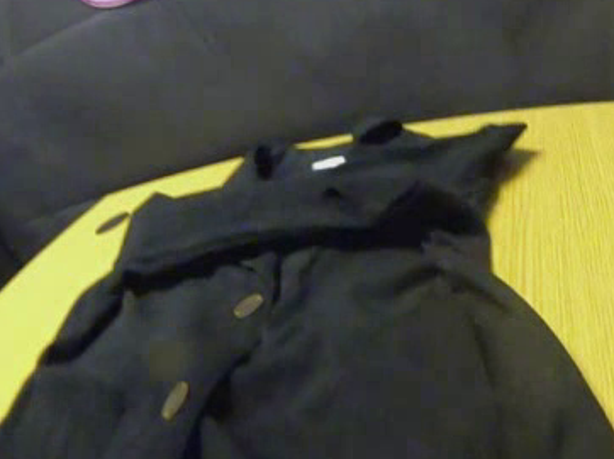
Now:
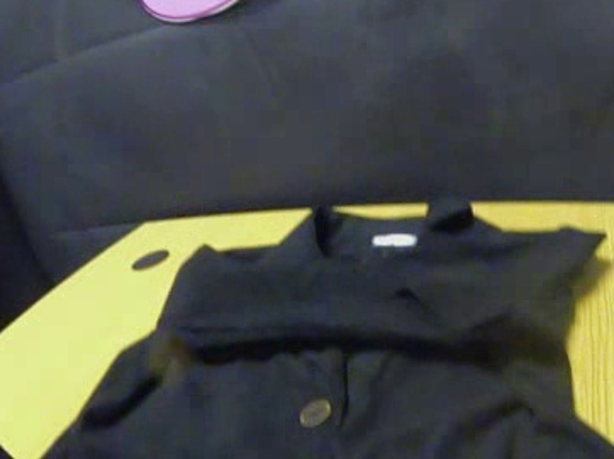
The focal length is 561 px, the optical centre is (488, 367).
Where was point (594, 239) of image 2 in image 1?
[514, 129]
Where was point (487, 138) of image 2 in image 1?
[417, 65]
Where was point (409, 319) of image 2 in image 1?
[333, 213]
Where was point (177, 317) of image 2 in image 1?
[129, 254]
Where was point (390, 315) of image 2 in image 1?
[317, 213]
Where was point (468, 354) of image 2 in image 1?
[395, 241]
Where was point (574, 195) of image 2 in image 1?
[507, 105]
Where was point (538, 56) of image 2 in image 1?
out of view
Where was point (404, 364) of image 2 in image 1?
[332, 256]
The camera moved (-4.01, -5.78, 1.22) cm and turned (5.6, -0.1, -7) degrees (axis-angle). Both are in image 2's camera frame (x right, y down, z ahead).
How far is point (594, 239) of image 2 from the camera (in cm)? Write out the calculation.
In image 1: (514, 129)
Lens distortion: too large to triangulate
Estimated depth ≈ 44.4 cm
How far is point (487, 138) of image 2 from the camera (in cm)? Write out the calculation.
In image 1: (417, 65)
Lens distortion: too large to triangulate
Estimated depth ≈ 64.2 cm
